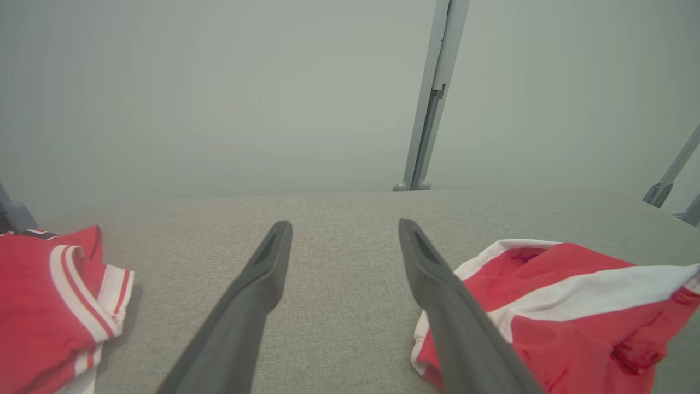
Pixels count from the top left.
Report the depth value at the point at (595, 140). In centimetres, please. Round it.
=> 80 cm or so.
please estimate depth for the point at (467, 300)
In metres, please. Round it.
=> It's 0.07 m away.
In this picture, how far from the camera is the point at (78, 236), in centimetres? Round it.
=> It's about 29 cm away.
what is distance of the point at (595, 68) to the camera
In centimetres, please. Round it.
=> It's about 68 cm away.
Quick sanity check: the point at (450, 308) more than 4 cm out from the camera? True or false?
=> true
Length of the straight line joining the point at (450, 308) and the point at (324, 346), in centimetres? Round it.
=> Around 17 cm, point to point.
